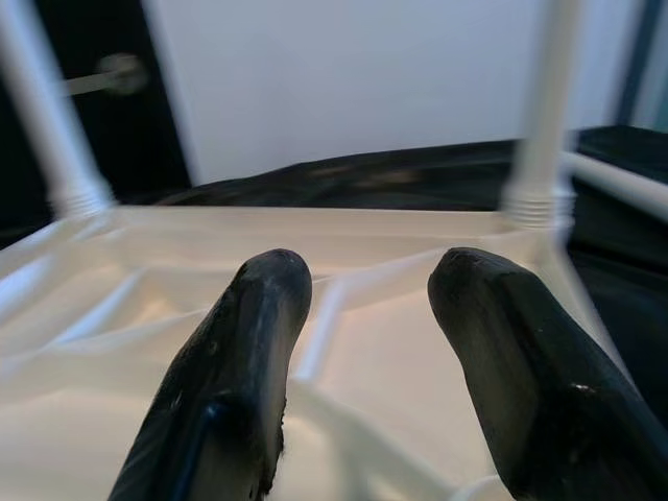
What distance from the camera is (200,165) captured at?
68.4 cm

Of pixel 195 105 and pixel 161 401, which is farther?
pixel 195 105

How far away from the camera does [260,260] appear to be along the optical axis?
0.09 m

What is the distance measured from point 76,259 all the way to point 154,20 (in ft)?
1.28

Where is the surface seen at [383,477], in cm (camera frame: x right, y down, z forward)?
(2.0, 9.9, 18.2)

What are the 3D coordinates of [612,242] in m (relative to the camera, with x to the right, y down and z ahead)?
(0.246, -0.006, 0.375)

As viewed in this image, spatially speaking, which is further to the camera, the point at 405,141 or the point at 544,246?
the point at 405,141

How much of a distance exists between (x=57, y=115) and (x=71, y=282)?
0.18 meters

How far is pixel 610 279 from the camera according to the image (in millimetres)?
322

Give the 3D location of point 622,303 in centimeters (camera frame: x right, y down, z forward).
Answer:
(19.7, 3.7, 29.0)

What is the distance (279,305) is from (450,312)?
3.9 cm

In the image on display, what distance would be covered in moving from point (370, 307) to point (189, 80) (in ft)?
1.67

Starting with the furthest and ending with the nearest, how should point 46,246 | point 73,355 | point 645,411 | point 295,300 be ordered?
point 46,246 > point 73,355 > point 295,300 > point 645,411

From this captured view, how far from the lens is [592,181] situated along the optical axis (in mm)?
489

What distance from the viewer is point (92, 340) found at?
283 millimetres

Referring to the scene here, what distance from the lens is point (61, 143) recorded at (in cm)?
43.0

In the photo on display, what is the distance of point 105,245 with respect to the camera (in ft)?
1.34

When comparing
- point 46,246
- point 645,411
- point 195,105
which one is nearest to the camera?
point 645,411

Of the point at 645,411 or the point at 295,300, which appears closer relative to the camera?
the point at 645,411

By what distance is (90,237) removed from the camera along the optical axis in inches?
16.72

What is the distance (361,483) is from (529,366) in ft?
0.48

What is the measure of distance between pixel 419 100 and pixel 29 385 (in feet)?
2.17

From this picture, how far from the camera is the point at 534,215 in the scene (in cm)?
36.1
